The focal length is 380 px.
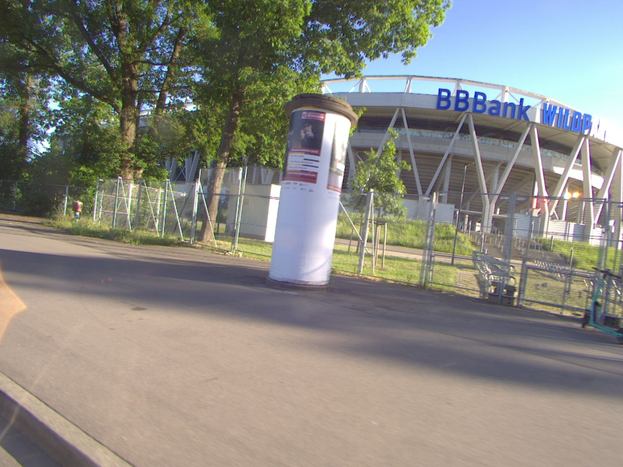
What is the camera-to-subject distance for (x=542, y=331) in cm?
682

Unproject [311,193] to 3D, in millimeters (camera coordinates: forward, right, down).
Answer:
(8096, 11, -805)

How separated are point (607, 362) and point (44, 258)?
1124cm

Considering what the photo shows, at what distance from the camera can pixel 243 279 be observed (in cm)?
898

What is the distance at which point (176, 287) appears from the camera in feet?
24.4

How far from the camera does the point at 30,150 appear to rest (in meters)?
35.1

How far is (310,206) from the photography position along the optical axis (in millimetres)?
8093

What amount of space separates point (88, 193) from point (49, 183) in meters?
3.11

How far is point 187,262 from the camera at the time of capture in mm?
10969

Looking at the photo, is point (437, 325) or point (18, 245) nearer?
point (437, 325)

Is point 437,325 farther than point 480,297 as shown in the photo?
No

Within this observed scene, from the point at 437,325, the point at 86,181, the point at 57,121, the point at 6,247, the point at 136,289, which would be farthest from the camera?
the point at 57,121

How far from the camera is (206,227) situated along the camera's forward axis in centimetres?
1818

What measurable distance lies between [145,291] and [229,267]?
4.21 m

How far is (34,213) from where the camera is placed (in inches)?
945

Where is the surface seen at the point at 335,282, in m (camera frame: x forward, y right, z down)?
(10.03, 0.64, 1.25)

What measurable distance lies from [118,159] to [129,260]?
47.4 ft

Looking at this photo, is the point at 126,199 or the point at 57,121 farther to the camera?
the point at 57,121

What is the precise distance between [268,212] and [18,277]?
58.3 ft

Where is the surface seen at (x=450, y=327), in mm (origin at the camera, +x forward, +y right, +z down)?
(6245, 2322, 1503)

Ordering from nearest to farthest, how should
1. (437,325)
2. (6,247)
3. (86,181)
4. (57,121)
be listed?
(437,325) < (6,247) < (86,181) < (57,121)

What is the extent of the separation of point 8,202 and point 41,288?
27857 mm

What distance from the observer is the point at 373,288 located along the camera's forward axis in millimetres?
9701
